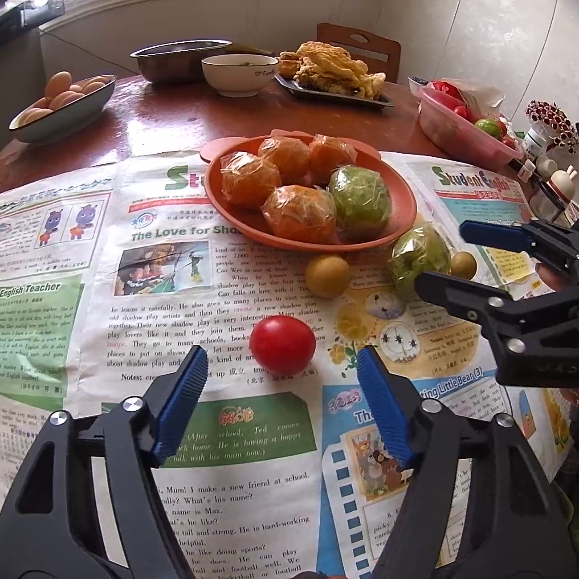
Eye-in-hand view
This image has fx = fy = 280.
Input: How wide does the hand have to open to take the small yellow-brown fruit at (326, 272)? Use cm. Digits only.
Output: 2.5
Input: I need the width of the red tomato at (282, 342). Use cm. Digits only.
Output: 3.0
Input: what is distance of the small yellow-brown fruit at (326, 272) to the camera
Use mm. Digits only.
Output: 145
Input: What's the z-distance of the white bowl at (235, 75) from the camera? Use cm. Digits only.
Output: 28.8
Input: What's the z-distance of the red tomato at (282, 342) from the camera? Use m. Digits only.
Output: 0.119
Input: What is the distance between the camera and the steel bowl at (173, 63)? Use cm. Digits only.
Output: 31.0
